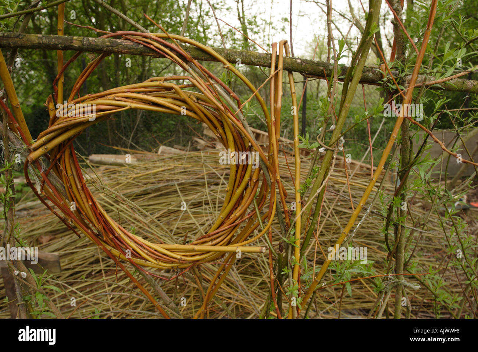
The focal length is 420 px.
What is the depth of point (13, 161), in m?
1.016
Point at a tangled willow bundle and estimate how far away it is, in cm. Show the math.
Location: (177, 102)
Endpoints: (41, 133), (284, 190)
Span in pixels = √((284 - 41)² + (190 - 133)²) = 250 px
True span ≈ 56.0 cm
Distance from the camera = focal length · true span / span in pixels = 420 · 56.0 / 250 = 94.1 cm
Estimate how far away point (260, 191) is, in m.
0.981
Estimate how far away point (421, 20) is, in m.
0.967
